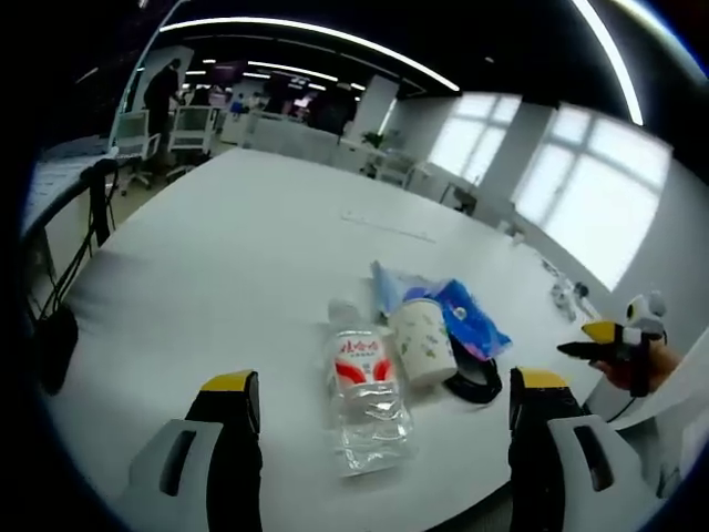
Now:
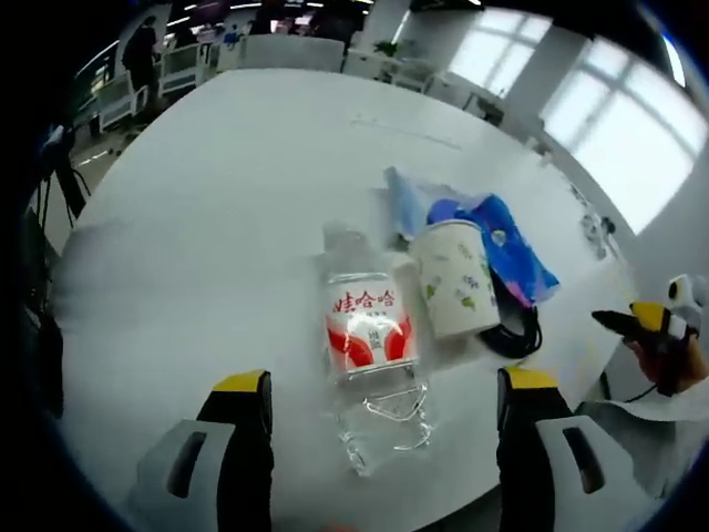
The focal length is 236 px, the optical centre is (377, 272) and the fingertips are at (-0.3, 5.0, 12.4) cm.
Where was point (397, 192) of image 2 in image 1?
[380, 281]
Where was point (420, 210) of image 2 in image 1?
[397, 294]
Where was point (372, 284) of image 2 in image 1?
[364, 337]
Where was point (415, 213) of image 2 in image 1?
[394, 297]
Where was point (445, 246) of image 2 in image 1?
[413, 316]
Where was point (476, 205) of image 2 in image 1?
[441, 289]
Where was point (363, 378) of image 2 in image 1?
[359, 401]
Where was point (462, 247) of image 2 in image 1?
[425, 317]
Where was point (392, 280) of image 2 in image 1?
[377, 337]
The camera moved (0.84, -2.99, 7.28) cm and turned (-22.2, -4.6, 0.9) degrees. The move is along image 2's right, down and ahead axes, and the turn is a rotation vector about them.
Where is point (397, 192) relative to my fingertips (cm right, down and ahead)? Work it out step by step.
Match in image 1: (380, 281)
Lens distortion: small
With the camera's turn undone = (380, 281) rotated by (22.2, 4.6, -0.9) degrees = (399, 186)
Parallax in y = 186 − 192 = -6 px, too small to triangulate
Depth by eye ≈ 24.5 cm
Right of the camera ≈ 2.1 cm
Down from the camera ≈ -8.8 cm
From the fingertips = (right, down, depth) − fingertips = (2.1, -8.8, 24.5) − (-0.3, 5.0, 12.4) = (2.4, -13.8, 12.1) cm
Is that point where the fingertips would close? no
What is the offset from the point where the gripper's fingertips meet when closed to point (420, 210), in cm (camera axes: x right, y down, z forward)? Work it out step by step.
Match in image 1: (397, 294)
Lens distortion: too large to triangulate
Depth by eye ≈ 26.3 cm
Right of the camera ≈ 5.0 cm
Down from the camera ≈ -7.3 cm
From the fingertips = (right, down, depth) − fingertips = (5.0, -7.3, 26.3) − (-0.3, 5.0, 12.4) = (5.3, -12.3, 13.9) cm
Is that point where the fingertips would close? no
